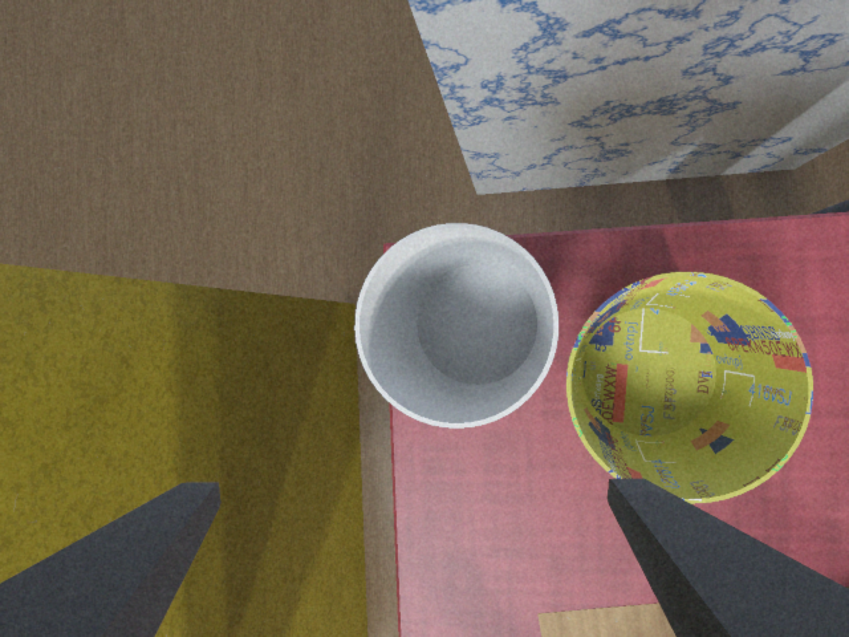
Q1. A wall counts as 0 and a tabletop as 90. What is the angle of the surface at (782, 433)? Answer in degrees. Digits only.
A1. 6

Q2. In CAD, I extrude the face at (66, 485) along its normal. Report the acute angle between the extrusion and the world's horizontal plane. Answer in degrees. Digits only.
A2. 0

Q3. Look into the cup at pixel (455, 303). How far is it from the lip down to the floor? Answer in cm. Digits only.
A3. 9.1

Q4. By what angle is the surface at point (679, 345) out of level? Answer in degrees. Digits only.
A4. 0

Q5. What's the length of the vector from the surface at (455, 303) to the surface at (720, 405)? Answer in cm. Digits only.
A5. 13.0

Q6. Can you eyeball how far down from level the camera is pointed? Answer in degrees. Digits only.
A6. 80

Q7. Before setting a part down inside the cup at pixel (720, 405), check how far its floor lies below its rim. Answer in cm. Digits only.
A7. 6.3

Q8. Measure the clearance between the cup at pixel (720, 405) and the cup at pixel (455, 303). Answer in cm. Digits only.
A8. 0.9

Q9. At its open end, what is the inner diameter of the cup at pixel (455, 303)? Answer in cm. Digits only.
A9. 6.5

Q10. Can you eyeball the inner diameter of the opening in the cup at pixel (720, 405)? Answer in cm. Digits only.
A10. 8.2

